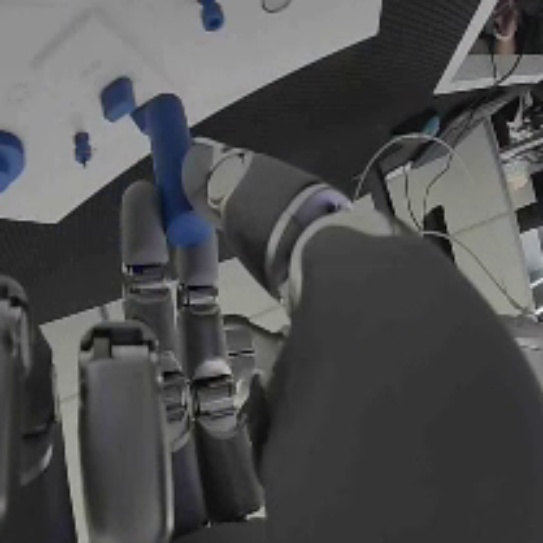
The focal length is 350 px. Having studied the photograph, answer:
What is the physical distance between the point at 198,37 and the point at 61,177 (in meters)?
0.180

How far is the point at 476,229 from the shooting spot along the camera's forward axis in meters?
1.190

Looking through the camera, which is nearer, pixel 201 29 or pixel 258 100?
pixel 201 29

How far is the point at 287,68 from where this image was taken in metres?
0.308

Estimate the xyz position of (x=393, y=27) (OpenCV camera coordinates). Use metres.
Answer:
(0.119, -0.195, 0.306)

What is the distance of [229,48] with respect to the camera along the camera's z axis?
0.246 m

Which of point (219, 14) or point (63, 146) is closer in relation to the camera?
point (219, 14)

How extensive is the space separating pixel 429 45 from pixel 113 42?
345 mm

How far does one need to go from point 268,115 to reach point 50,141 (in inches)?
9.37

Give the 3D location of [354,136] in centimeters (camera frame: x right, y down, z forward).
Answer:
(14.3, -18.8, 58.3)

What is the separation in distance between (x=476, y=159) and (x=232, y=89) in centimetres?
120.2

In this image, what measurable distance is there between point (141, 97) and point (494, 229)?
1.329 meters

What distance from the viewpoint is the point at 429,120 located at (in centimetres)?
58.3

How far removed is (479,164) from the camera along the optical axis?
117.4 centimetres

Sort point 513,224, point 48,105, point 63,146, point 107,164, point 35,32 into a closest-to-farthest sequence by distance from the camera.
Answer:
point 35,32 → point 48,105 → point 63,146 → point 107,164 → point 513,224

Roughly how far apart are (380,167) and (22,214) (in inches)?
32.08

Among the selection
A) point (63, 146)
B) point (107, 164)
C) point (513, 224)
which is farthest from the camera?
point (513, 224)

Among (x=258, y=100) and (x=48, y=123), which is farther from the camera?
(x=258, y=100)

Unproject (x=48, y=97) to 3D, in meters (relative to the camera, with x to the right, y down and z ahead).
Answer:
(-0.150, -0.099, 0.201)

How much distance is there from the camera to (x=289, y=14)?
23.6cm

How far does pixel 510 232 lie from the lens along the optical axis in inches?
46.15

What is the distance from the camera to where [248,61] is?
0.274 meters

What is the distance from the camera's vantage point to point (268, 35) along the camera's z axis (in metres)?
0.250
